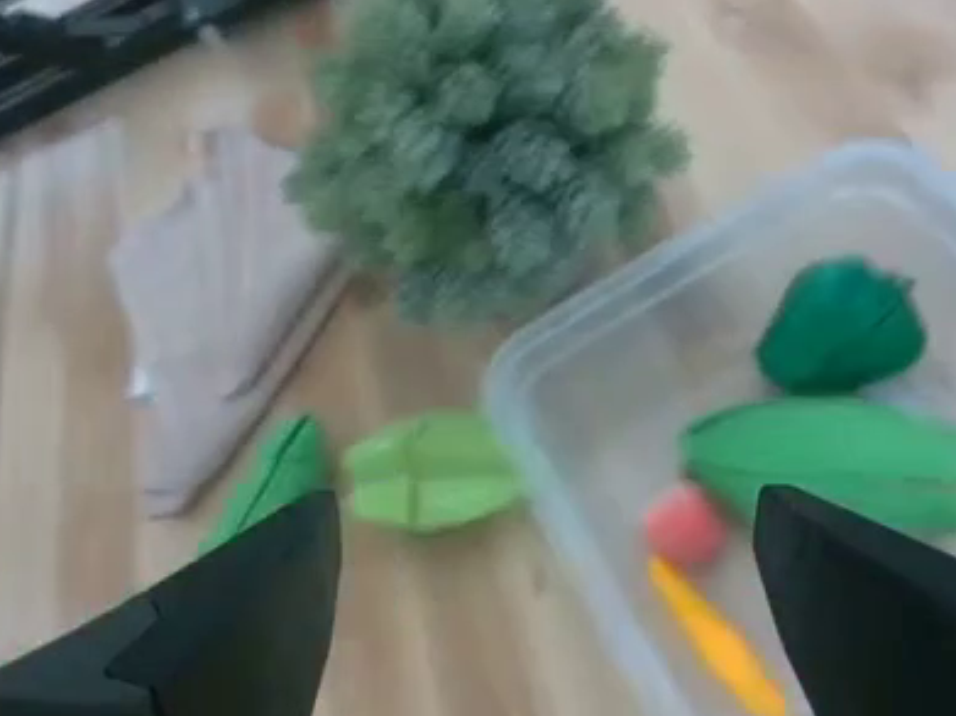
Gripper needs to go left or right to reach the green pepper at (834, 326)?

right

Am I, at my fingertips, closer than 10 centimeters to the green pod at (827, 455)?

no

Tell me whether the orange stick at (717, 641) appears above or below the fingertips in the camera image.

below

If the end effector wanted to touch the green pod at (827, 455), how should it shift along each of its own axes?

right: 10.0 centimeters, then down: 5.4 centimeters, then forward: 12.9 centimeters

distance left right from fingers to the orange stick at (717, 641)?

right: 7.0 centimeters

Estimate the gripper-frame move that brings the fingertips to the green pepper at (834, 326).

right: 11.2 centimeters, then down: 2.2 centimeters, then forward: 16.5 centimeters

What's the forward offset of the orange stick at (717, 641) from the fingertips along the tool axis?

12.1 centimeters

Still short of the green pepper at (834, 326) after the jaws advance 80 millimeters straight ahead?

yes

